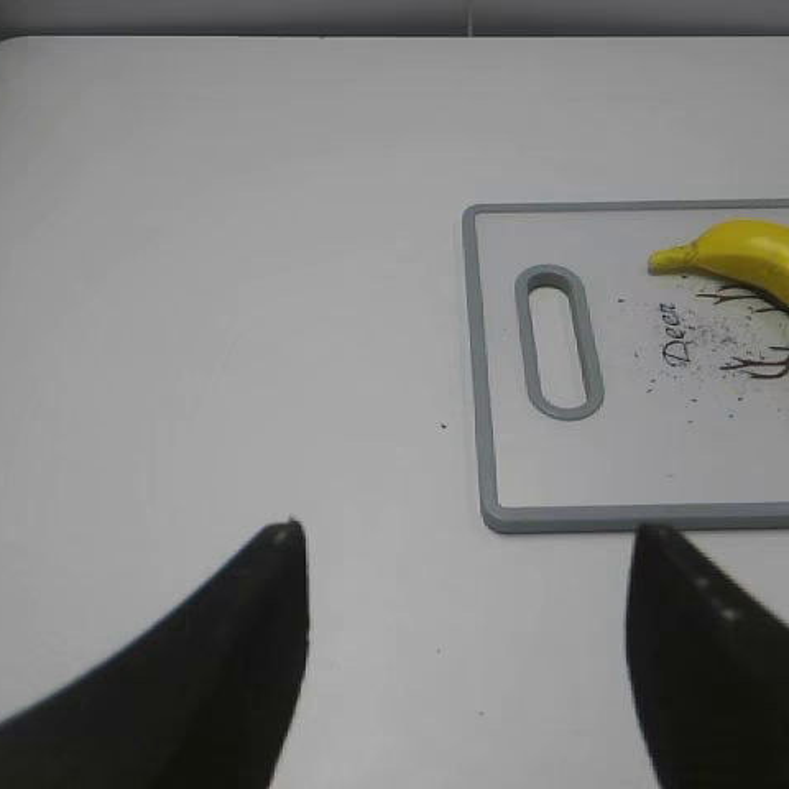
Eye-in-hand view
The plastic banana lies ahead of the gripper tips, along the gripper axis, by 33.5 cm.
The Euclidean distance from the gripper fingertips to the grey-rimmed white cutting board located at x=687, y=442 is 29.6 cm.
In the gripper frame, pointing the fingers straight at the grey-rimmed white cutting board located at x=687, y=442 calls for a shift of 11.0 cm right and 9.9 cm down.
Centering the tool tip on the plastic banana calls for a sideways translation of 16.7 cm right.
